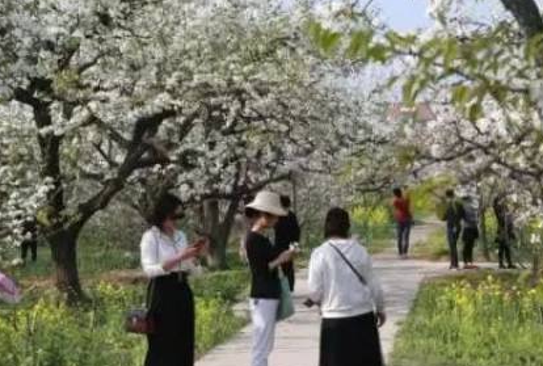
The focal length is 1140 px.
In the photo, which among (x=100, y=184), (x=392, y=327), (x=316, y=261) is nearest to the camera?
(x=316, y=261)

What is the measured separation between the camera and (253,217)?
801 cm

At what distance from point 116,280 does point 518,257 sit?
7174mm

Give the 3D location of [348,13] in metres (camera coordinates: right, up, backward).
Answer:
(0.27, 0.60, -4.06)

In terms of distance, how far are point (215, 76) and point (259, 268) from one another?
21.6 feet

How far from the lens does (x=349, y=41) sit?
3197 millimetres

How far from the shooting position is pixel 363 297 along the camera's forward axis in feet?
23.7

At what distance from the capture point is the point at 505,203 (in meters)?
15.2

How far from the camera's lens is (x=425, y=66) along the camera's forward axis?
120 inches

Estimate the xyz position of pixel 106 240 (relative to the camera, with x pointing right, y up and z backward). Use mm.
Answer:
(-3782, -1327, -26220)

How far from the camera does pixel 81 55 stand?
13.6 metres

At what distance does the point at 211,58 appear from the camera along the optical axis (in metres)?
14.4

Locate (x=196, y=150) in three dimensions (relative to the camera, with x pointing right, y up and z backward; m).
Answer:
(-1.11, 0.48, -16.80)

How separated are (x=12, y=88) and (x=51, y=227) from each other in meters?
5.78

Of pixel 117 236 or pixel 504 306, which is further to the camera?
pixel 117 236

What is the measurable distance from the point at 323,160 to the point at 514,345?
28.0 ft

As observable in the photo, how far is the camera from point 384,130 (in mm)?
20054

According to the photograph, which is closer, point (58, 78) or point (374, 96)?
point (58, 78)

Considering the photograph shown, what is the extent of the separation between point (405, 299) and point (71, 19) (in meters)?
6.72

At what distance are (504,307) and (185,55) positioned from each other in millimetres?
5024

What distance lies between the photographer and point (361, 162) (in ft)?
21.0

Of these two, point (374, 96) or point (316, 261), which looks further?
point (374, 96)

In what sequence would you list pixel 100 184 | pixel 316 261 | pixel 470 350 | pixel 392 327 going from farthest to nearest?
pixel 100 184 → pixel 392 327 → pixel 470 350 → pixel 316 261
